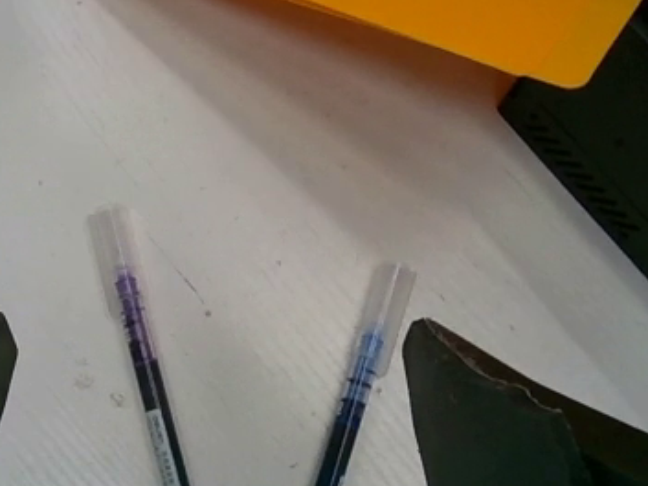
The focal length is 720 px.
From where this photo was taken, how far away is the purple pen near (149, 393)? Use millimeters. Answer in a sentence. -> It's 265 millimetres away.
Estimate how far from the lens the blue pen near (344, 439) is. Use millimeters. Tell me briefly. -> Somewhere near 267 millimetres.
Depth-wise, which is further back, the point at (52, 24) or the point at (4, 437)? Answer in a sentence. -> I think the point at (52, 24).
In this picture, how far from the camera is the point at (610, 397)? Use millimeters. Answer in a sentence. -> The depth is 288 millimetres.
camera to the point at (149, 320) distance pls
Use millimeters. Tell me briefly. -> Roughly 279 millimetres from the viewpoint.
The point at (191, 76) vs the point at (50, 433): is the first one nearer the camera? Reply YES or NO. -> NO
What depth would a depth sensor at the camera report for the point at (270, 307)? Use millimeters. Tell me briefly. -> Somewhere near 285 millimetres.
